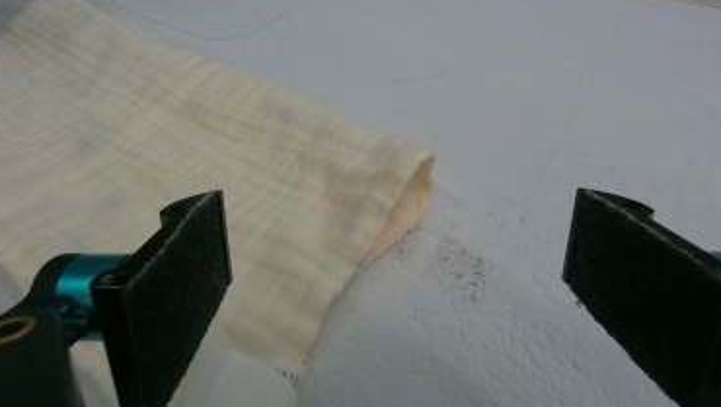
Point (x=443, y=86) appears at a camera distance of two hundred thirty-eight millimetres.
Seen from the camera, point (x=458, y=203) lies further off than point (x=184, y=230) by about one hundred one millimetres.
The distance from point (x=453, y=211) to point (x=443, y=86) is ninety-one millimetres.
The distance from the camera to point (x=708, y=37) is two hundred seventy millimetres.
